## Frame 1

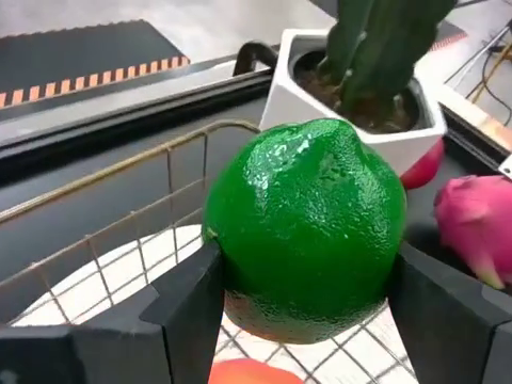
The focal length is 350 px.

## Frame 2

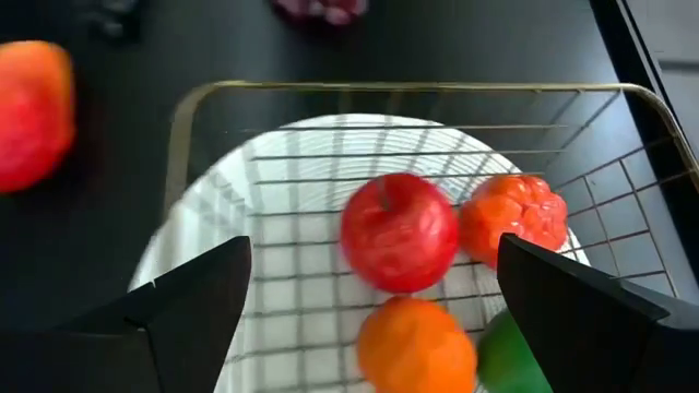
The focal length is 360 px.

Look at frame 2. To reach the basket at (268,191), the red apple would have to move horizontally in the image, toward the left.
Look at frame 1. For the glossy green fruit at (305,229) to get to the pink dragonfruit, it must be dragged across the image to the right.
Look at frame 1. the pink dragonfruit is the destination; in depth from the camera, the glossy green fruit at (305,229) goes farther
